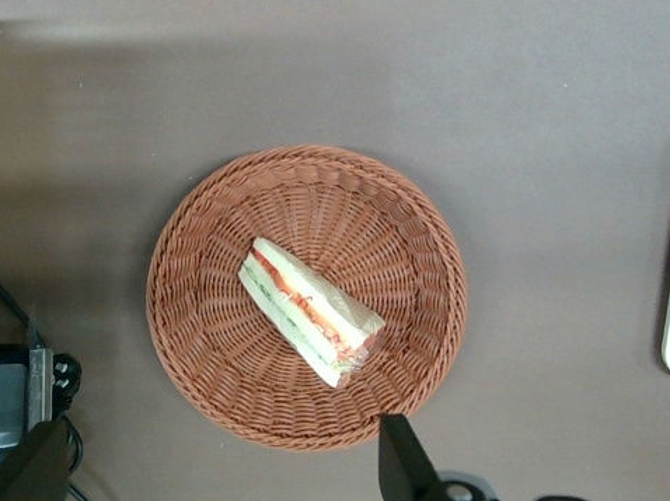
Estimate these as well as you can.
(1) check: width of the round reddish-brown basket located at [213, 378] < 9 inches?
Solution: no
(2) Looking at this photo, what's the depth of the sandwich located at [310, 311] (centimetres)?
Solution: 45.1
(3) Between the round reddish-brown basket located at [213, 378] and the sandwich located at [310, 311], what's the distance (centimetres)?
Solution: 14.9
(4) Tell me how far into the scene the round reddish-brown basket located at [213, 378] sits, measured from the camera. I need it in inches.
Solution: 21.1
